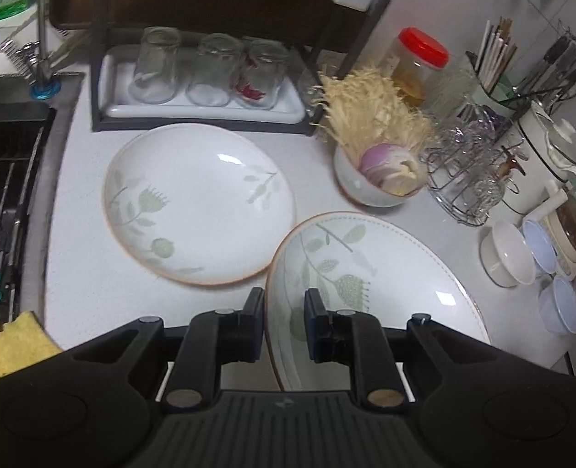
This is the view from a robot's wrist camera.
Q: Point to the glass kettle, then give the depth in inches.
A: No glass kettle in view, so I can't say.
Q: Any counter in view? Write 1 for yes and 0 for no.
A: 1
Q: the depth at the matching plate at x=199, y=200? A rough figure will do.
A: It's about 14in away.
